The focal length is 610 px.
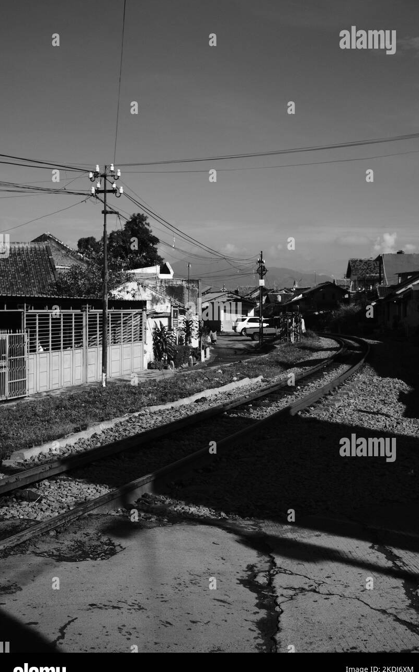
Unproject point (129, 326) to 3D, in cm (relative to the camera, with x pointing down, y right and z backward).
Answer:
(-45, -369, -2845)

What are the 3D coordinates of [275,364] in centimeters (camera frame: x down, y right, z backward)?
(147, 342, -3149)

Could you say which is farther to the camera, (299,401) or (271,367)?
(271,367)

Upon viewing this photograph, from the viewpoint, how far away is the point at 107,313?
2548cm

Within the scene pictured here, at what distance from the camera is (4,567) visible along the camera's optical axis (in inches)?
226

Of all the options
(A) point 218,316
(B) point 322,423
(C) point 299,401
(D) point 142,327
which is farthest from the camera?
(A) point 218,316

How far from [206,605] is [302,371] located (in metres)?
22.9

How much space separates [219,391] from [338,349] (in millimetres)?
18164

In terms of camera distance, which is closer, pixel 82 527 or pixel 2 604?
pixel 2 604

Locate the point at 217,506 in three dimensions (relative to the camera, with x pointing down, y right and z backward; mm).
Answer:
(2316, 107, -8294)

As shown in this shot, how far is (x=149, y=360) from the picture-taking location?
3058cm

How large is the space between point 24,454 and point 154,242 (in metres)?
69.8

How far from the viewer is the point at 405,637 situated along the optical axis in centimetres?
461

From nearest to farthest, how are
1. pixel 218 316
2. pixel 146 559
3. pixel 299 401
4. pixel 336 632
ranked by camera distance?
pixel 336 632 < pixel 146 559 < pixel 299 401 < pixel 218 316

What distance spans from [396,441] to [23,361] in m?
12.1

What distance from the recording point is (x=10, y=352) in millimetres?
18711

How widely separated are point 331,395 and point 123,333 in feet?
39.4

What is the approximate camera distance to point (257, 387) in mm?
22487

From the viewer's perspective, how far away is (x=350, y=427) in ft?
45.6

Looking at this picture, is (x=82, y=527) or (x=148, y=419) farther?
(x=148, y=419)

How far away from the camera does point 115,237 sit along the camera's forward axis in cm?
7815

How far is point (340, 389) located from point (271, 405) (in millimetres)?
4161

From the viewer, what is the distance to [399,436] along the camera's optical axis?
513 inches
